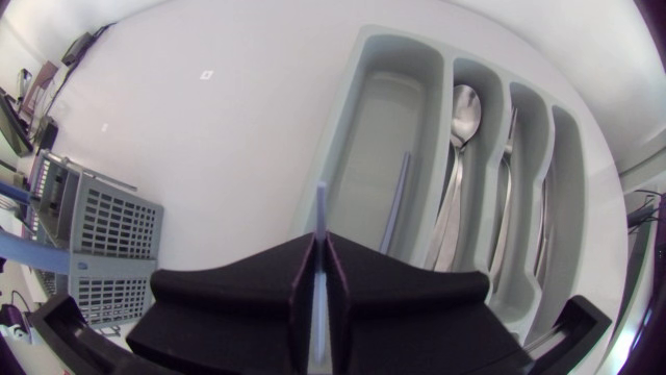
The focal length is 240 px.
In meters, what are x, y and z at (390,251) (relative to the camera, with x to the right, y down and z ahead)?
(0.056, 0.063, 0.185)

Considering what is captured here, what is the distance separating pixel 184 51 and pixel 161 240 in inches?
11.54

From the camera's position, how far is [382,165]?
0.689 feet

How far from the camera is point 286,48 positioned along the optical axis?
27.1cm

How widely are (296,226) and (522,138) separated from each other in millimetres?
258

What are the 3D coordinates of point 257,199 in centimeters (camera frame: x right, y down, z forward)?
(-6.1, 2.2, 21.4)

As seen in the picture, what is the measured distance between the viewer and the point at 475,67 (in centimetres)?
17.8

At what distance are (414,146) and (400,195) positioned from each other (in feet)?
0.16

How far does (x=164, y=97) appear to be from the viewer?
10.70 inches

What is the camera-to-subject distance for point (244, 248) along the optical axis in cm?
20.1

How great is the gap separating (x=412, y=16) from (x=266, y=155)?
295 millimetres

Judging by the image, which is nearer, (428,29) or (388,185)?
(388,185)

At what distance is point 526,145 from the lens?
0.19 m

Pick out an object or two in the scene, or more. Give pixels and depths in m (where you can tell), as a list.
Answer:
- spoon (464, 104): 0.195 m
- thin pale-blue stick (319, 203)

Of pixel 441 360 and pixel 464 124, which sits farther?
pixel 464 124

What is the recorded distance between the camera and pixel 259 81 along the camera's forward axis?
257 millimetres

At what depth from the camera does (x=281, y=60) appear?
0.26m

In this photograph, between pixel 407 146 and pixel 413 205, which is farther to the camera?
pixel 407 146
